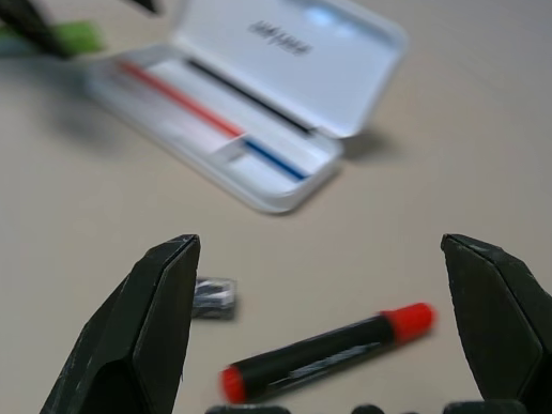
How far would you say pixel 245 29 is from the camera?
35.2 cm

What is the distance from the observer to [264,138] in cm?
32.2

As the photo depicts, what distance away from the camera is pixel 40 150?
0.886 feet

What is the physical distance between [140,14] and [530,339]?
1.570ft

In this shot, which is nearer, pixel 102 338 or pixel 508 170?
pixel 102 338

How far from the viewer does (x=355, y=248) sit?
0.265 meters

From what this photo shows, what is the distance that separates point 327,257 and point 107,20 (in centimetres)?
33.9

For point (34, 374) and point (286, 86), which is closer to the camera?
point (34, 374)

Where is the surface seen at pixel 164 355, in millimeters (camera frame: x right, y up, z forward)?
(-24, -32, 90)

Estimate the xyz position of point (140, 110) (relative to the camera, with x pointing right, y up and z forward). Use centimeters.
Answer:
(-9.8, 7.0, 31.2)

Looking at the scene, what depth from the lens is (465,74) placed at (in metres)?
0.519

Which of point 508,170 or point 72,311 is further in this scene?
point 508,170

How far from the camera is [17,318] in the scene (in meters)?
0.192

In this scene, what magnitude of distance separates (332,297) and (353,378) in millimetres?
47

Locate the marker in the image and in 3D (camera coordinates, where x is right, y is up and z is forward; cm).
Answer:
(325, 351), at (2.3, -6.6, 18.9)

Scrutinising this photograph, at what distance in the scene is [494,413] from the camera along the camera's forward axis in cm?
5.8

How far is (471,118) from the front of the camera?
0.436 metres

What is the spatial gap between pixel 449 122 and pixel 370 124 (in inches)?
3.80
